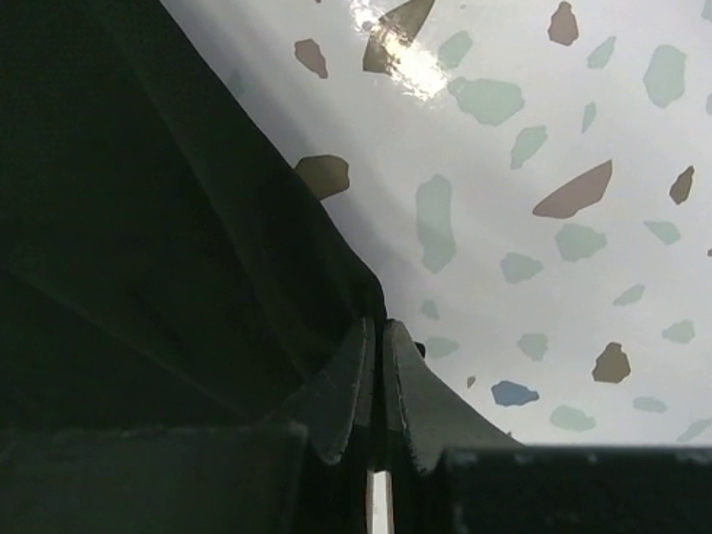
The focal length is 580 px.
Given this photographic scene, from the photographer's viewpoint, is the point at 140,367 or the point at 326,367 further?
the point at 140,367

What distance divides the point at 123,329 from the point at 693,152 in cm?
18.6

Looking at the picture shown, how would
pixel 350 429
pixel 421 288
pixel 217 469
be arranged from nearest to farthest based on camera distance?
1. pixel 217 469
2. pixel 350 429
3. pixel 421 288

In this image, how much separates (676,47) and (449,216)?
8.1cm

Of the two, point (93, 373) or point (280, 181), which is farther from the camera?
point (93, 373)

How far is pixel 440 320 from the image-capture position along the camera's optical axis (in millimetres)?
193

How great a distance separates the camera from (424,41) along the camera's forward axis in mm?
151

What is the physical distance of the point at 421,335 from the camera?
0.638 feet

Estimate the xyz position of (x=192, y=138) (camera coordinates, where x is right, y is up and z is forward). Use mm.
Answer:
(-43, 34, 152)

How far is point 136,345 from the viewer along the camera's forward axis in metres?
0.18

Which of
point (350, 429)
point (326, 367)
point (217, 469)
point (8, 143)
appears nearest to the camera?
point (217, 469)

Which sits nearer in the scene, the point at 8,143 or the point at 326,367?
the point at 326,367

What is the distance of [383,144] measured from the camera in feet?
0.53

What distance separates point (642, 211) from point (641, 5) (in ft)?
0.21

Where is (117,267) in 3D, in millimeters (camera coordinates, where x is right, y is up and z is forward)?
(-70, 0, 170)

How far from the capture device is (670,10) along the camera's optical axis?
0.502 feet

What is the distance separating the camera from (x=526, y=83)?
159 mm

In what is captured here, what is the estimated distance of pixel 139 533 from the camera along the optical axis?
0.102 feet

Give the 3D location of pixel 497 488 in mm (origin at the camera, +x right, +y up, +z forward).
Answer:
(8, -12, 32)

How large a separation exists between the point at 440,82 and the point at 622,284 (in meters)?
0.10

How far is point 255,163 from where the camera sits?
6.18 inches

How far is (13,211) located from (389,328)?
10.7 centimetres

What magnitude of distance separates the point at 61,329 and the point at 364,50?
0.402ft
